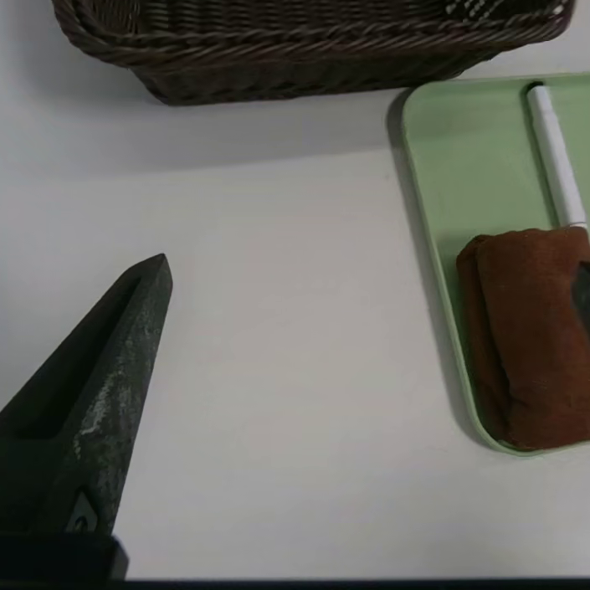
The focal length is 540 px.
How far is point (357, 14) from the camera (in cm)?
40.8
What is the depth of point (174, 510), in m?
0.30
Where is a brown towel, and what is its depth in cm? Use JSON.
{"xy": [542, 392], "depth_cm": 29.9}
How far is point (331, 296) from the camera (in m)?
0.35
